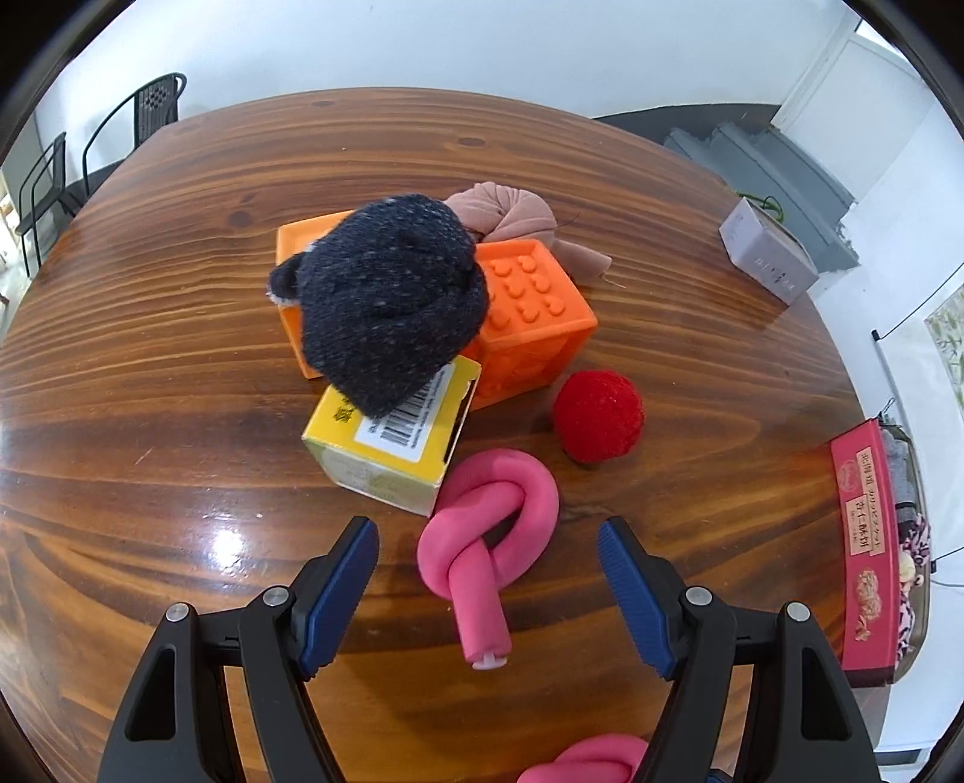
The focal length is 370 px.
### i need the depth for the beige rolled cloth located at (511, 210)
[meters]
~0.16 m

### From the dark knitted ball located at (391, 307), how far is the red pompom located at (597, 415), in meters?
~0.10 m

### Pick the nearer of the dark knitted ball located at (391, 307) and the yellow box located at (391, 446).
the dark knitted ball

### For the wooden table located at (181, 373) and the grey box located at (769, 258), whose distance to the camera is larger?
the grey box

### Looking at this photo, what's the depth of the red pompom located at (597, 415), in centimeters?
~14 cm

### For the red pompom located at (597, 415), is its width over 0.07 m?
nope

